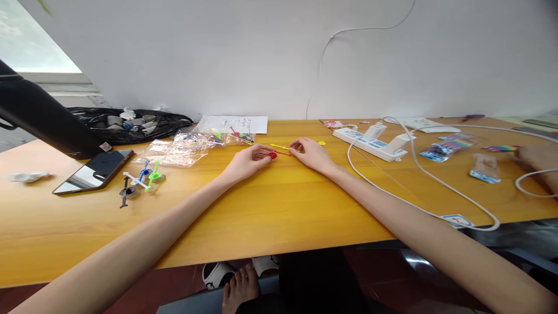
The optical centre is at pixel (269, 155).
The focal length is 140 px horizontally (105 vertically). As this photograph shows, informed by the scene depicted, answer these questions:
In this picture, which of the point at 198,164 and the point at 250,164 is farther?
the point at 198,164

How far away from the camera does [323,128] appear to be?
1.902 feet

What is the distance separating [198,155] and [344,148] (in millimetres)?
429

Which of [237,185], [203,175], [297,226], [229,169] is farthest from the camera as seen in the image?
[203,175]

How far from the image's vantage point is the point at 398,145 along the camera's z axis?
35.1 centimetres

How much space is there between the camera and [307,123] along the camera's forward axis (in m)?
0.622

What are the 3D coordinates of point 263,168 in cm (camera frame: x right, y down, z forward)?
(-1.5, 4.4, 35.4)

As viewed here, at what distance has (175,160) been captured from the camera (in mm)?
361

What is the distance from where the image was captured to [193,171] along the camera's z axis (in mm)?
336

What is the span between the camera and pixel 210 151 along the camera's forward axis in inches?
15.98

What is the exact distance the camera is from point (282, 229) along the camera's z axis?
21.4cm

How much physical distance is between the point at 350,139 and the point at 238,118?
17.03 inches

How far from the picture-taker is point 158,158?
1.215 feet

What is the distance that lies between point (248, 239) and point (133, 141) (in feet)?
1.652

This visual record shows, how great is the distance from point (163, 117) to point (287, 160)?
490 millimetres

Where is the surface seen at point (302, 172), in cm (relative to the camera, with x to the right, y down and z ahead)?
(8.0, 5.7, 33.7)

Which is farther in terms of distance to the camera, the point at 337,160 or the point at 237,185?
the point at 337,160

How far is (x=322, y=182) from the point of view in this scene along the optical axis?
309 mm

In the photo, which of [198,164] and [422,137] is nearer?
[198,164]

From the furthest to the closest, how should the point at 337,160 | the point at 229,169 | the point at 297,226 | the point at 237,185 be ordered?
the point at 337,160 > the point at 237,185 > the point at 229,169 > the point at 297,226

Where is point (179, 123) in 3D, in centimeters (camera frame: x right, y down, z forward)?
(-31.3, -14.7, 47.8)

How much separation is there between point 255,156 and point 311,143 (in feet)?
0.506

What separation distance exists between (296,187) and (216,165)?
214 mm
